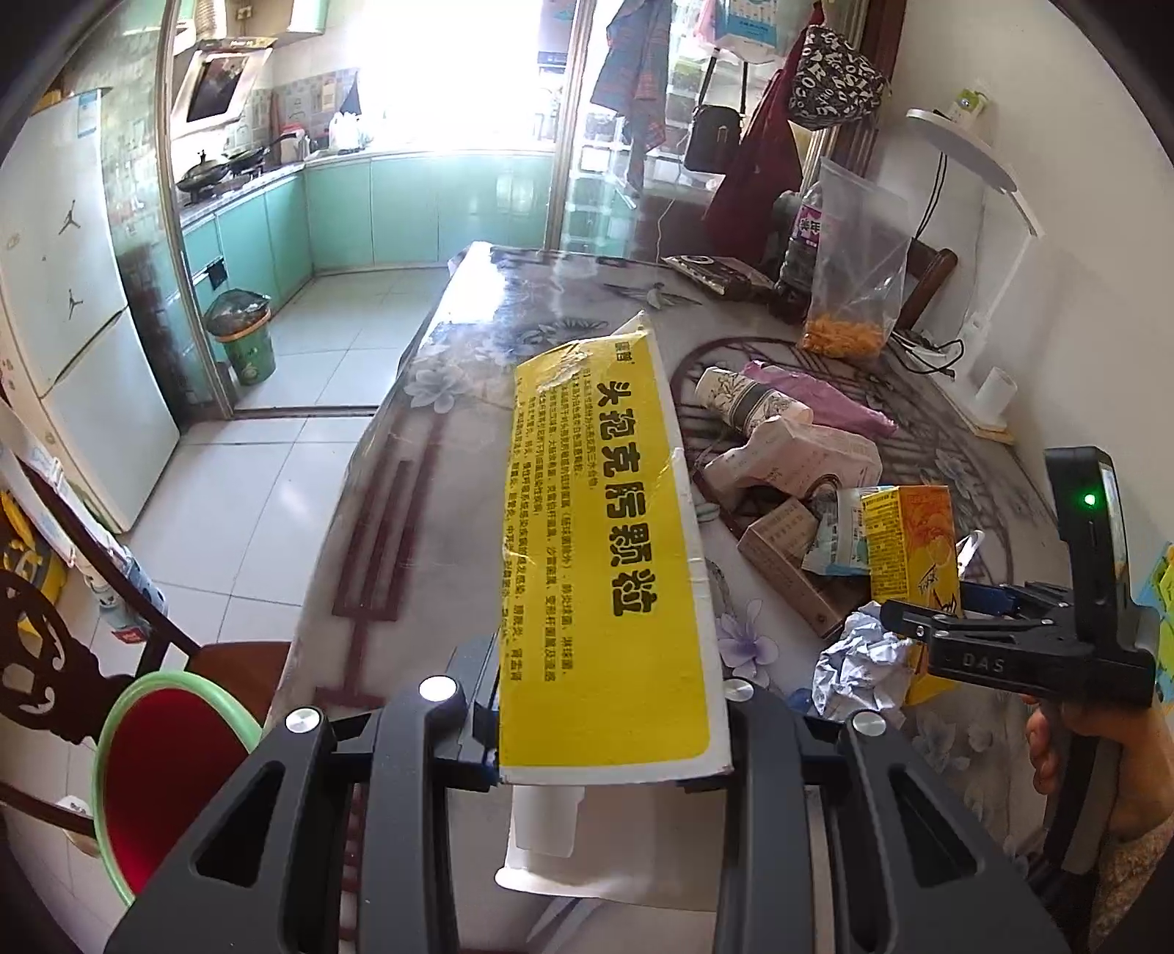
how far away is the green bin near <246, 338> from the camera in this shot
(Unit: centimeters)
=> 131.3 cm
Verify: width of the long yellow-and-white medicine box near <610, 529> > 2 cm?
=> Yes
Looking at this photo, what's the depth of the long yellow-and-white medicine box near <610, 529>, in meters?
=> 0.086 m
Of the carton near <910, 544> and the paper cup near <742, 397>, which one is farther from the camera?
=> The paper cup
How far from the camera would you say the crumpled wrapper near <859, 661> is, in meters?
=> 0.193 m
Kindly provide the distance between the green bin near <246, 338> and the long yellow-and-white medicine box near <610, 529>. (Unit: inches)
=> 75.5 in
